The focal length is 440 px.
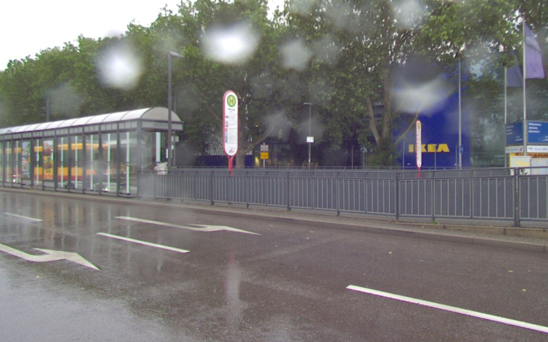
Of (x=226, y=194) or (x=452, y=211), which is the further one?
(x=226, y=194)

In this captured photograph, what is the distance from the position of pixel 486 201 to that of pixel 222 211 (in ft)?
20.7

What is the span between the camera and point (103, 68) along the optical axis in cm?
5396

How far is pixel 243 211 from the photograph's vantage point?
1118cm

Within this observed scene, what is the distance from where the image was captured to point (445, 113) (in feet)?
187

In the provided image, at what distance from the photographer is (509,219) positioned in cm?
721

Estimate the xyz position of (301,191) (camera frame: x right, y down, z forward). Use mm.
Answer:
(640, 447, 10121)

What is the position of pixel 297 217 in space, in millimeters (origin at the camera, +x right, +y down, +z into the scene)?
(531, 985, 9738)

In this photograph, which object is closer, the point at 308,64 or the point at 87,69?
the point at 308,64

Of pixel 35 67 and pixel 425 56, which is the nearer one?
pixel 425 56

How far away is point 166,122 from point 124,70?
31.1 meters

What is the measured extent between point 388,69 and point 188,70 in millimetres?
18468

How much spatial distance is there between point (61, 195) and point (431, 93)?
80.8 ft

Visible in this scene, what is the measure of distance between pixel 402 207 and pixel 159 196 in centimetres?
823

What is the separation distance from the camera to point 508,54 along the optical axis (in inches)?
1042

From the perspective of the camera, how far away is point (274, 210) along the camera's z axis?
35.6ft

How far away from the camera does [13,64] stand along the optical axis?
62.3 metres

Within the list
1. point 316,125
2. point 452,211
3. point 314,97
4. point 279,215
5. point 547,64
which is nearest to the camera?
point 452,211

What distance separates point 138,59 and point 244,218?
3299 centimetres

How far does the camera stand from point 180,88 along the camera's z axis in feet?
158

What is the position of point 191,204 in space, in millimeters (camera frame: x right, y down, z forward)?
(-2394, 938, 12937)

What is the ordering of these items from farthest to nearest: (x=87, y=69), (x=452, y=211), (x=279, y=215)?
(x=87, y=69) > (x=279, y=215) > (x=452, y=211)

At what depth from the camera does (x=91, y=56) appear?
53743 mm
